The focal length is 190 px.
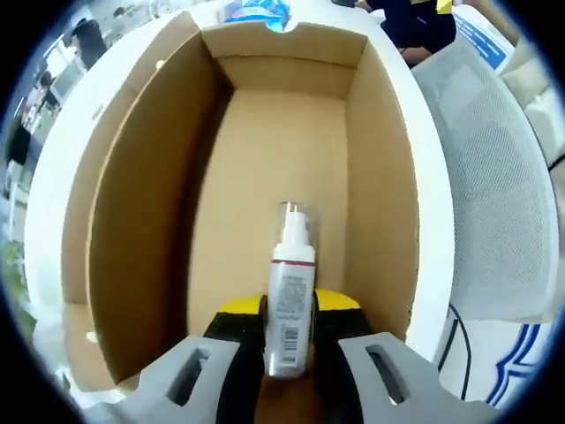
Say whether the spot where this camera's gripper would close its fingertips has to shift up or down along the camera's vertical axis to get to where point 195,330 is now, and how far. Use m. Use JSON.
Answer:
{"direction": "down", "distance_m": 0.054}

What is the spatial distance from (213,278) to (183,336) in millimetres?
69

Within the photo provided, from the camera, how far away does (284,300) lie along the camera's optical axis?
10.0 cm

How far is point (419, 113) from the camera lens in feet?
0.650

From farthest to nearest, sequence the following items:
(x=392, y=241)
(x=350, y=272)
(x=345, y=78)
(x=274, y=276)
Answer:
1. (x=345, y=78)
2. (x=350, y=272)
3. (x=274, y=276)
4. (x=392, y=241)

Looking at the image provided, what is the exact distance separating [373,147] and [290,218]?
2.95 inches

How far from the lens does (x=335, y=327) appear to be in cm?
6.8

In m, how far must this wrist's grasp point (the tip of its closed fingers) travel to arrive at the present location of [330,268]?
0.040

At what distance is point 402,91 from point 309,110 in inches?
6.95

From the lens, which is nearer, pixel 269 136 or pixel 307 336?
pixel 307 336

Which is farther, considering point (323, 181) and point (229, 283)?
point (323, 181)

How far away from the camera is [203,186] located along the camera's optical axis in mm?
150

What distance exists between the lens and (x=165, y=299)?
0.379 feet

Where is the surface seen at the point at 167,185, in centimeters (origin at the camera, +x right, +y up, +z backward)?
(-9.3, 1.9, -11.9)

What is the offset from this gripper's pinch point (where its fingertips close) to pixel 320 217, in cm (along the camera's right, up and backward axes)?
(2.8, 4.4, -2.7)

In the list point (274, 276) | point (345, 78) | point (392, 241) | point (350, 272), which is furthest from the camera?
point (345, 78)

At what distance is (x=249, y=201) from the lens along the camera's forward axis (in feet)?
0.491

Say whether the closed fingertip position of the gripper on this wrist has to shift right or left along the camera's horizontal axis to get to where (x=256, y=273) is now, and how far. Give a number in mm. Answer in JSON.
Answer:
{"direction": "left", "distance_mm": 23}

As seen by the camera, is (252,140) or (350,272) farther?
(252,140)

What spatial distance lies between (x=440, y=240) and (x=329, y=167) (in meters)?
0.153

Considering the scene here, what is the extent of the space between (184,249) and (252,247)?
0.059 metres

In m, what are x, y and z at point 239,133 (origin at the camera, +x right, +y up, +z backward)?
(-0.048, 0.073, -0.164)

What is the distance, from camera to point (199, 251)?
138 millimetres

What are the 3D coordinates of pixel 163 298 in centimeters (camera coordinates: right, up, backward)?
(-10.2, -7.1, -11.3)

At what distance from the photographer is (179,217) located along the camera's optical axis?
139 millimetres

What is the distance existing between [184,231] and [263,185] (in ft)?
0.257

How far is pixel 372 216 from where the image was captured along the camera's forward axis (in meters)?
0.107
